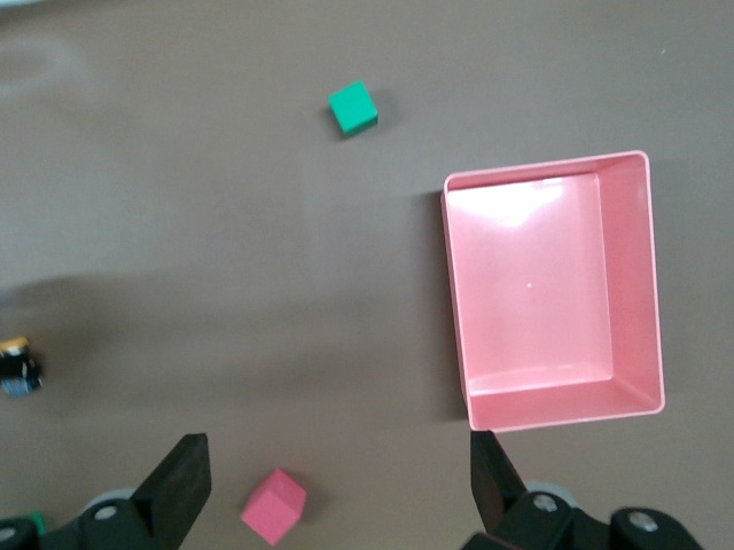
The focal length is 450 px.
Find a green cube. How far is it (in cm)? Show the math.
Pixel: (356, 111)
Opposite edges: (344, 89), (364, 129)
Size in pixels = √((364 − 344)² + (129 − 89)²) = 45 px
Physical size ≈ 5.6 cm
Distance = focal length × physical size ÷ size in pixels = 450 × 5.6 ÷ 45 = 56.0 cm
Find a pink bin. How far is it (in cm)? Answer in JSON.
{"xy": [552, 246], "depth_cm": 62.5}
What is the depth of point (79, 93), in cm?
62.0
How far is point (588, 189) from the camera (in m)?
0.615
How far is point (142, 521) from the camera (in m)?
0.102
